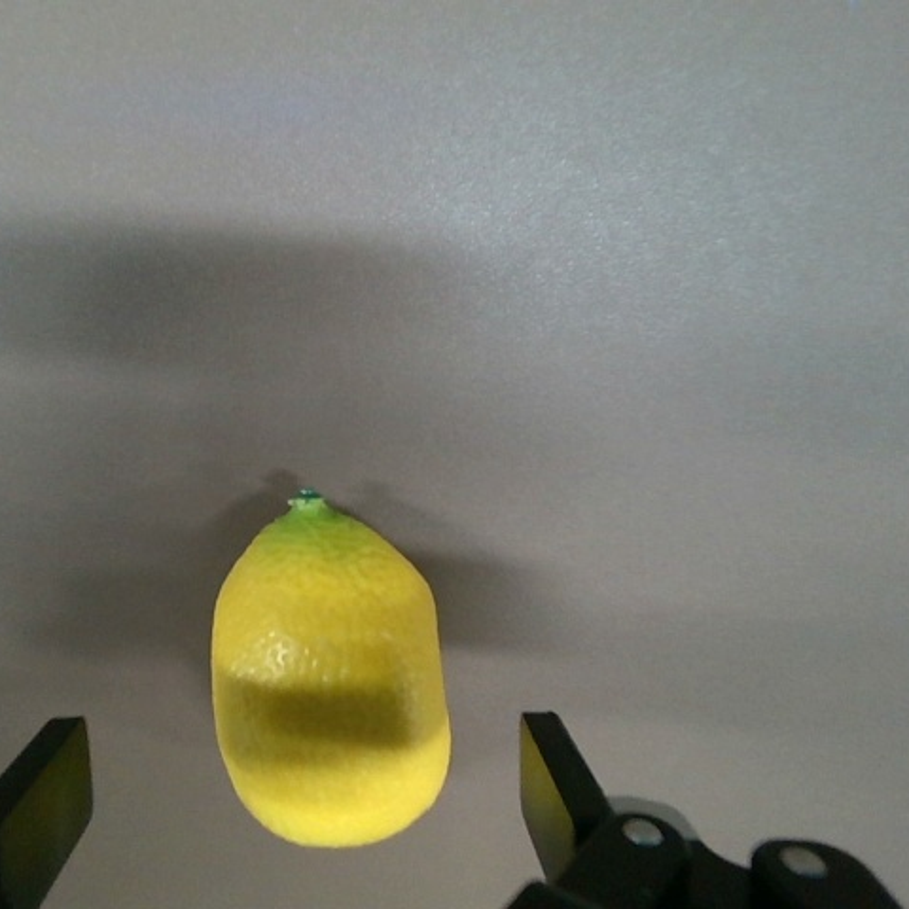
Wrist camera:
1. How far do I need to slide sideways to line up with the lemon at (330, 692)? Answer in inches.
0.2 inches to the right.
